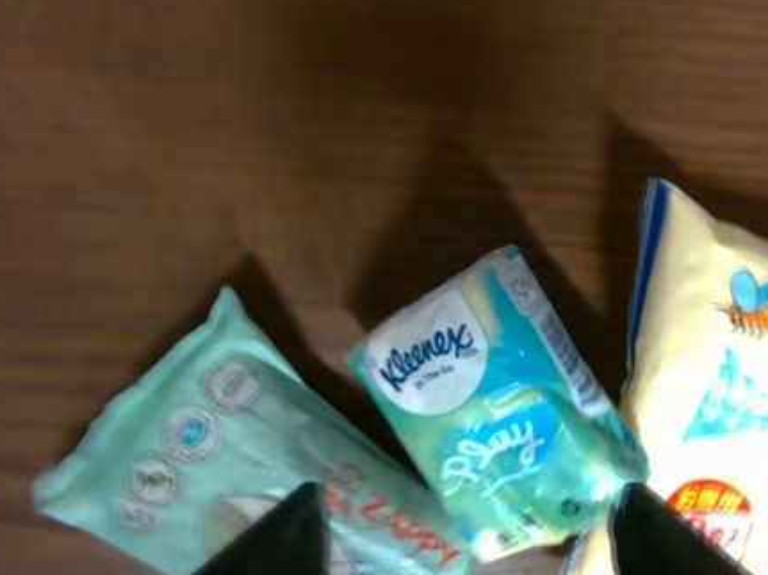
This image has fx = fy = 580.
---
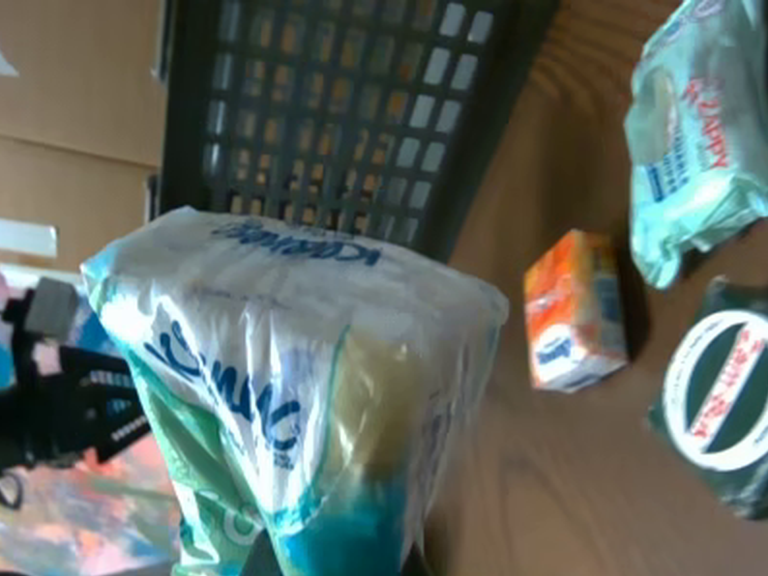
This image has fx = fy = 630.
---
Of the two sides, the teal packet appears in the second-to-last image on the left.
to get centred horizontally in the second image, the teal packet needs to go left.
